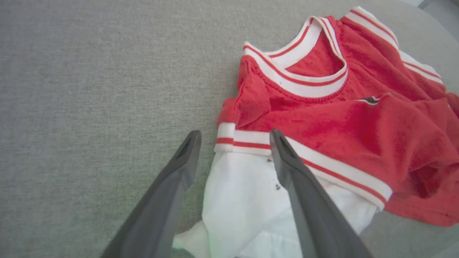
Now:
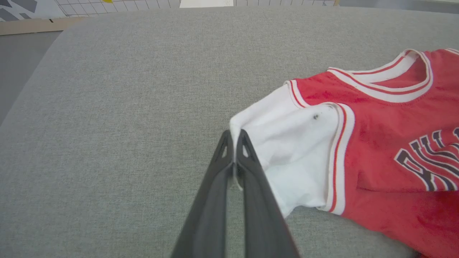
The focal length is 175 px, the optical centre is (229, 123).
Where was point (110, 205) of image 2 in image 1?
out of view
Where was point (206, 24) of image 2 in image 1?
out of view
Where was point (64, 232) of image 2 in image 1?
out of view
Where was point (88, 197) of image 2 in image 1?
out of view
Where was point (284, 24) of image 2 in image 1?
out of view
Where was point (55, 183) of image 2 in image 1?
out of view
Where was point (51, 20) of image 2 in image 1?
out of view
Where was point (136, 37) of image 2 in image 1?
out of view
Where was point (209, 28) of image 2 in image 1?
out of view
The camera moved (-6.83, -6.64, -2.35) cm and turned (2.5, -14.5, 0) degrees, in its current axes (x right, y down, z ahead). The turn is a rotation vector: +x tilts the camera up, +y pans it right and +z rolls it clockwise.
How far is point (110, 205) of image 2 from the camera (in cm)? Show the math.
Match in image 1: out of view, so can't triangulate
Depth ≈ 16.1 cm
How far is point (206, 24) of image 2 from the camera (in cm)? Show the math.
Match in image 1: out of view, so can't triangulate
Depth ≈ 28.0 cm
